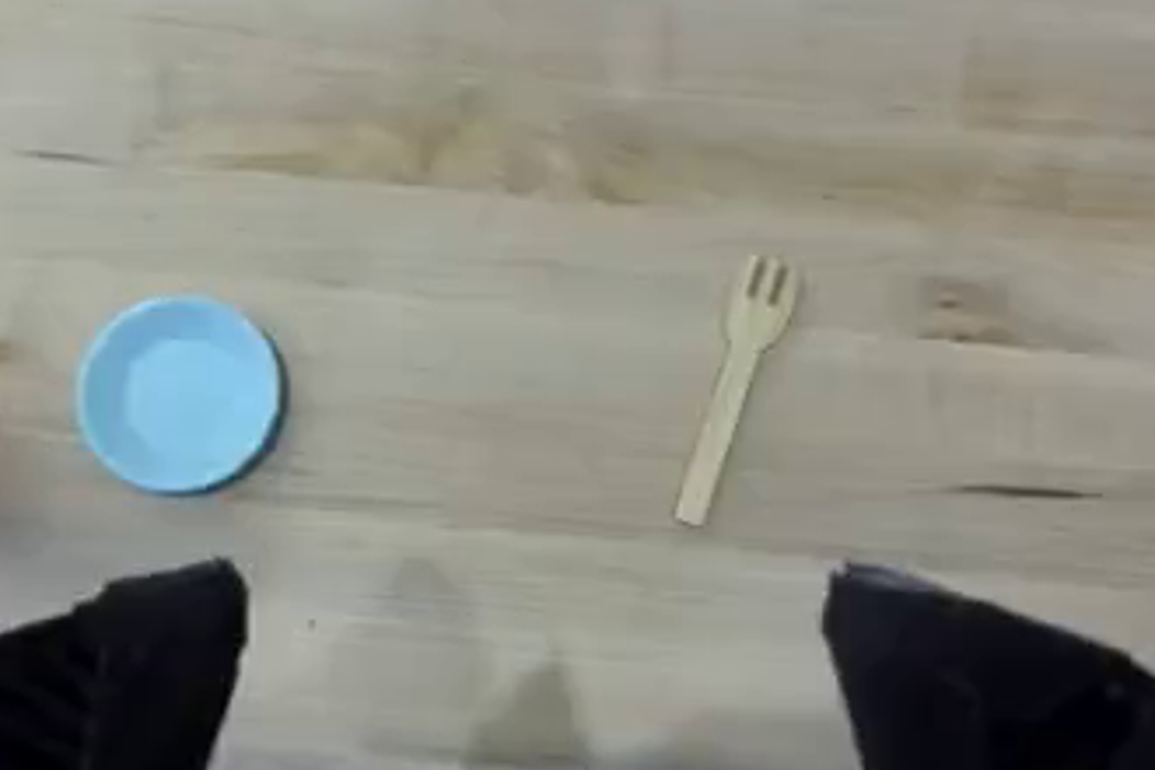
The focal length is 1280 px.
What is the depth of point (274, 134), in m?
0.523
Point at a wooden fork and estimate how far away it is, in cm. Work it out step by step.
Location: (768, 295)
Edge pixels: (676, 512), (779, 263)
Span in the image = √((779 - 676)² + (512 - 263)²) = 269 px
Physical span ≈ 10.9 cm
Distance from the camera = focal length × physical span / span in the image = 1280 × 10.9 / 269 = 51.9 cm
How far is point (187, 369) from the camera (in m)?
0.501
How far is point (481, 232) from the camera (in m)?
0.513
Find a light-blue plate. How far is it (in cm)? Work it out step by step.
Location: (183, 386)
Edge pixels: (78, 393), (281, 393)
Span in the image = 281 - 78 = 203 px
Physical span ≈ 7.9 cm
Distance from the camera = focal length × physical span / span in the image = 1280 × 7.9 / 203 = 49.8 cm
